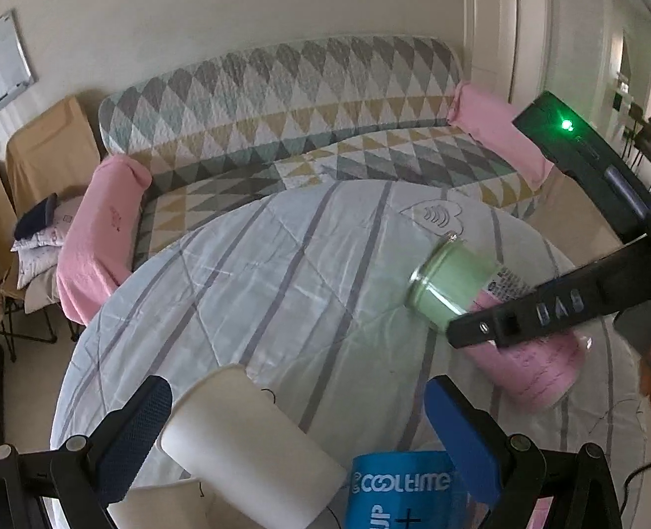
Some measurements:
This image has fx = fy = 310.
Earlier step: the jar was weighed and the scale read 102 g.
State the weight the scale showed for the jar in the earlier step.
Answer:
102 g
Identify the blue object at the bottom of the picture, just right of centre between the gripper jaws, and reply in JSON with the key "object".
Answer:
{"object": "blue cylindrical container"}
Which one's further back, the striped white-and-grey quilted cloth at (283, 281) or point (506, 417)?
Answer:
striped white-and-grey quilted cloth at (283, 281)
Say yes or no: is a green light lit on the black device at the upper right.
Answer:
Yes, it is lit.
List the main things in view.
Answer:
Sofa, covered round table, white cup, blue container, jar with a pink label, pink cloths, paper bag, black grippers
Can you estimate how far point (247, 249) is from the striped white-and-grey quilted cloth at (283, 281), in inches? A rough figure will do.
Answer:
2
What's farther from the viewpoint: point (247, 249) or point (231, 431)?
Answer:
point (247, 249)
